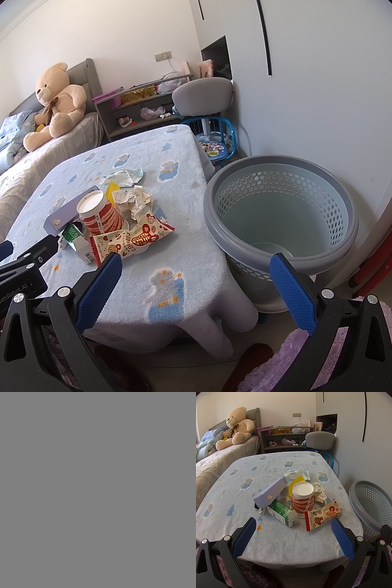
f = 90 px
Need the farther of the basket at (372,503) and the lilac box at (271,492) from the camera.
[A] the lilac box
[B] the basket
[B] the basket
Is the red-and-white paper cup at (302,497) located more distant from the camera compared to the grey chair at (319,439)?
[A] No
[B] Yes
[A] No
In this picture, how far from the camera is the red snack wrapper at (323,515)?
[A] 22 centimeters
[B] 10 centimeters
[A] 22 centimeters
